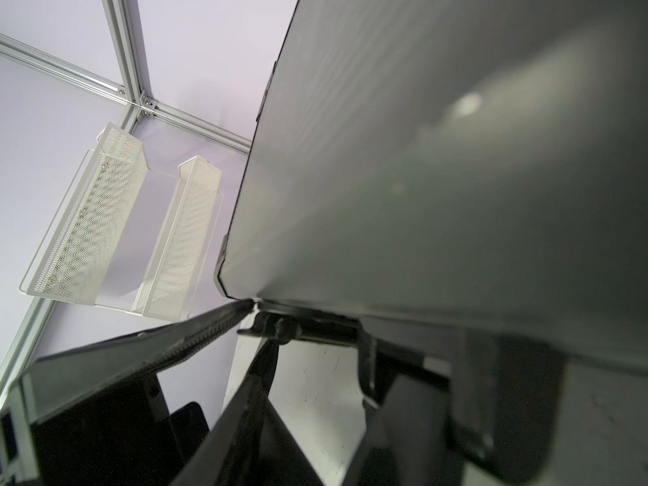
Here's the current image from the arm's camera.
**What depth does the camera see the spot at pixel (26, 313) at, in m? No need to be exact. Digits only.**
0.51

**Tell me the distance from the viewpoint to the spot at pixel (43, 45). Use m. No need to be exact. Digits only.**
0.58

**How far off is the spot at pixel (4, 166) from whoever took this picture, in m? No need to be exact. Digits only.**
0.54

